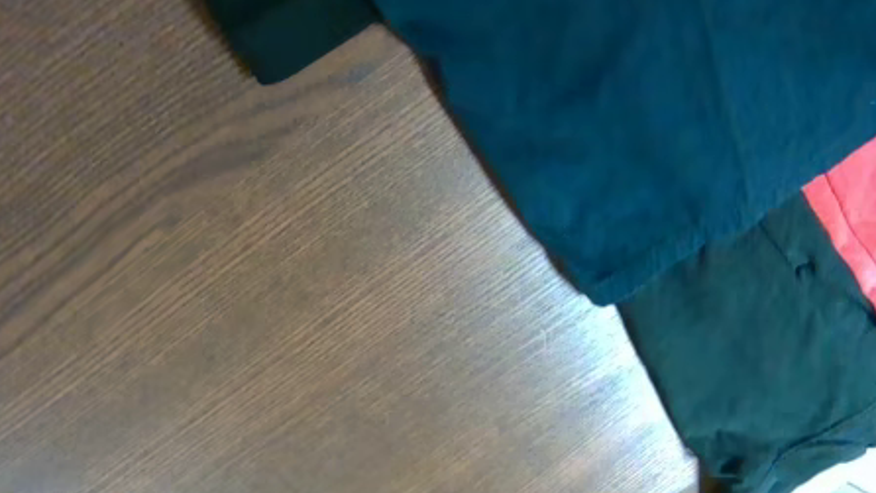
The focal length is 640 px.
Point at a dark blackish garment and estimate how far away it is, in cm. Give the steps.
Position in the image: (774, 362)
Endpoints: (671, 416), (867, 301)
Size in the image = √((867 - 671)² + (416 - 301)²) = 227 px
Real size ≈ 11.9 cm
Depth = focal length · real size / size in the image = 640 · 11.9 / 227 = 33.6 cm
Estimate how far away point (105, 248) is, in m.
0.255
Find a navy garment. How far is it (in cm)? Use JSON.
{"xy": [664, 83], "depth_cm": 25.9}
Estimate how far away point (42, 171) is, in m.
0.240
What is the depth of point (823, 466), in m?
0.371
